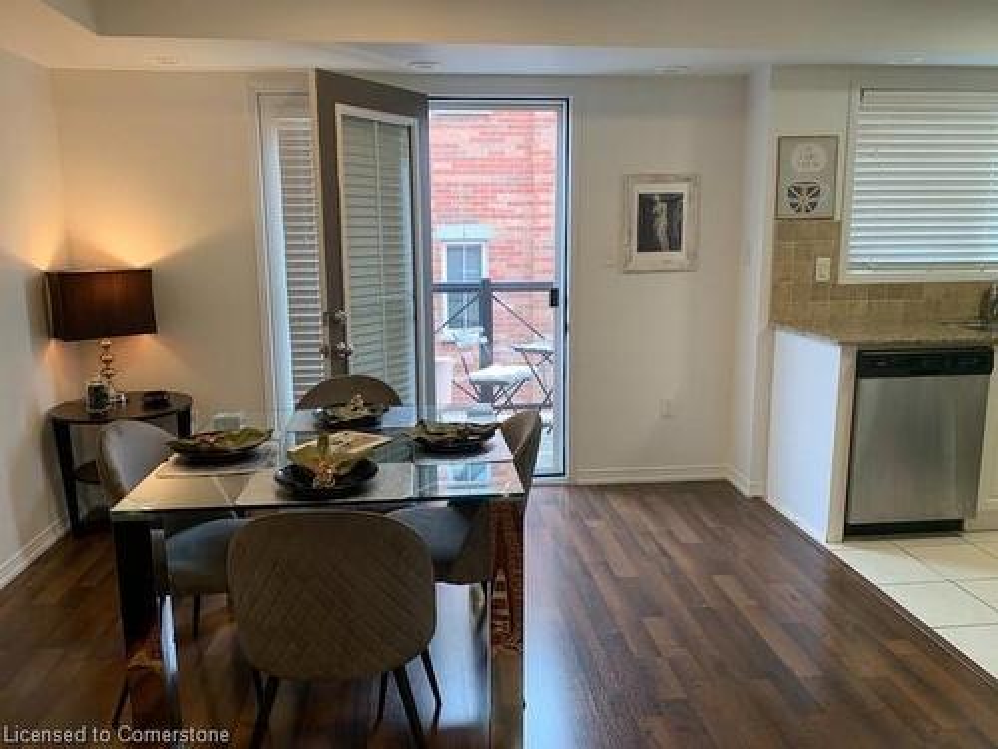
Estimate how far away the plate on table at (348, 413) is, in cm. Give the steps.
Edge pixels: (316, 414), (389, 410)
Actual size ≈ 26.4 cm
Size in the image = √((389 - 316)² + (414 - 410)²) = 73 px
Focal length ≈ 770 px
Depth = focal length × actual size / size in the image = 770 × 26.4 / 73 = 278.5 cm
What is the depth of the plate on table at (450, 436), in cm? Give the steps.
Edge pixels: (411, 434), (494, 436)
Actual size ≈ 26.5 cm
Size in the image = √((494 - 411)² + (436 - 434)²) = 83 px
Depth = focal length × actual size / size in the image = 770 × 26.5 / 83 = 245.8 cm
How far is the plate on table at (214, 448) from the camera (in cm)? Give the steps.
Edge pixels: (170, 449), (272, 437)
Actual size ≈ 31.3 cm
Size in the image = √((272 - 170)² + (449 - 437)²) = 103 px
Depth = focal length × actual size / size in the image = 770 × 31.3 / 103 = 234.0 cm
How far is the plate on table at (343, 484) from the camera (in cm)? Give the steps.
Edge pixels: (274, 478), (378, 472)
Actual size ≈ 28.5 cm
Size in the image = √((378 - 274)² + (478 - 472)²) = 104 px
Depth = focal length × actual size / size in the image = 770 × 28.5 / 104 = 211.0 cm
